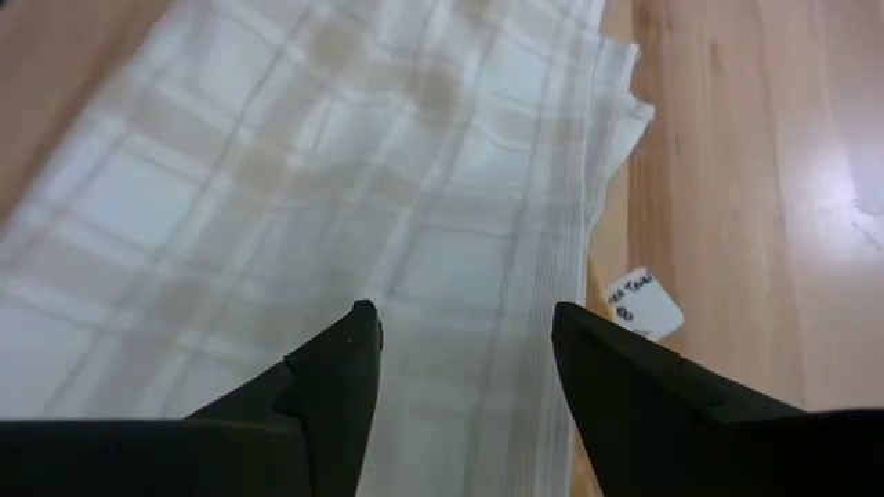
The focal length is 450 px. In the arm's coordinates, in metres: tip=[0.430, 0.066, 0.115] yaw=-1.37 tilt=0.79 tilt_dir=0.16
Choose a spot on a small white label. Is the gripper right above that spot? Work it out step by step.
Small white label: at (645, 304)
Spot straight below the gripper: (451, 389)
Offset right in the image ~ 0.102 m
Offset up in the image ~ 0.043 m
Image right, in the arm's axes = (cos(yaw), sin(yaw)) = (cos(-1.37), sin(-1.37)) = (0.199, -0.980)
Image up, in the arm's axes = (-sin(yaw), cos(yaw)) = (0.980, 0.199)
Move = offset right * image right + offset up * image up = 0.102 * (0.199, -0.980) + 0.043 * (0.980, 0.199) = (0.062, -0.091) m
Target = tip + move = (0.430, 0.066) + (0.062, -0.091) = (0.492, -0.025) m
Distance to move = sqrt(0.062**2 + (-0.091)**2) = 0.110 m
Lined up (within 0.02 m)? 0.110 >= 0.02, so no
